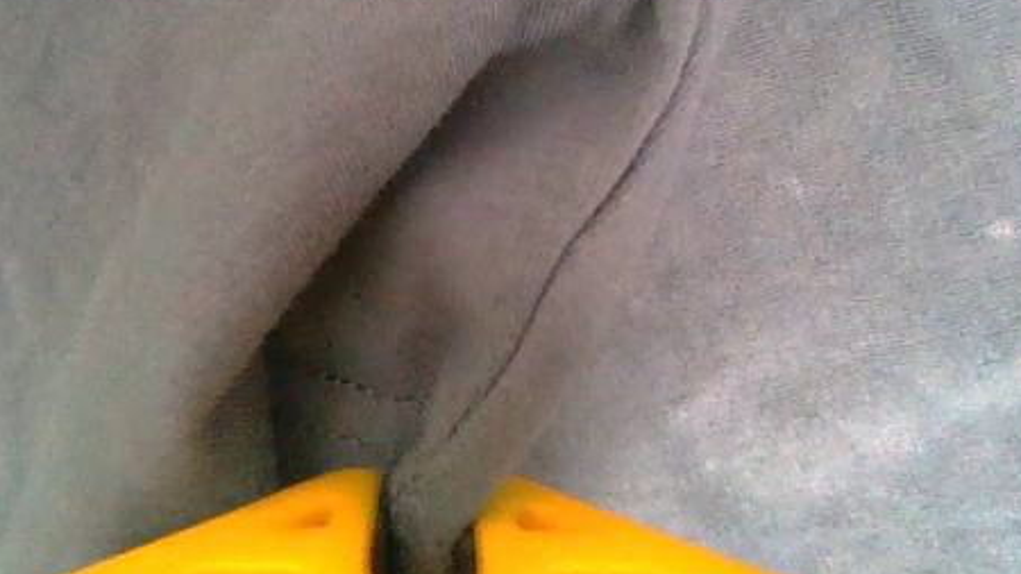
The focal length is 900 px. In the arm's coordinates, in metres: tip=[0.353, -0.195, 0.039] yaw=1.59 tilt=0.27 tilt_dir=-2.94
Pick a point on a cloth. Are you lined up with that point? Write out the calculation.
Cloth: at (445, 64)
Going straight down, the gripper lands at: (426, 517)
Error right in the picture ≈ 0.001 m
Error up in the picture ≈ 0.047 m
Picture right, in the arm's axes = (cos(yaw), sin(yaw)) = (cos(1.59), sin(1.59)) = (-0.019, 1.000)
Picture up, in the arm's axes = (-sin(yaw), cos(yaw)) = (-1.000, -0.019)
Move = error right × picture right + error up × picture up = 0.001 × (-0.019, 1.000) + 0.047 × (-1.000, -0.019) = (-0.047, 0.000) m
New position = tip + move = (0.353, -0.195) + (-0.047, 0.000) = (0.306, -0.195) m
Distance to move = √((-0.047)² + 0.000²) = 0.047 m
Lined up (within 0.02 m)? 0.047 ≥ 0.02, so no
